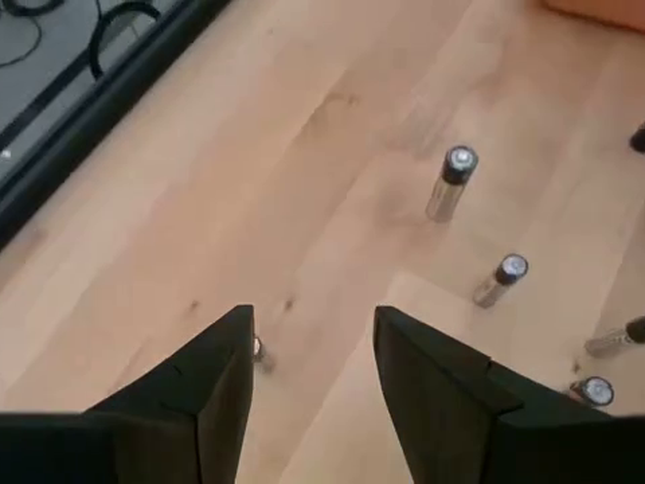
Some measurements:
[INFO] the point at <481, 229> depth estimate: 25 cm
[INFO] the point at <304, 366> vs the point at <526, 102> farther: the point at <526, 102>
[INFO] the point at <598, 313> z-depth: 23 cm
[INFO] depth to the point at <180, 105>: 29 cm
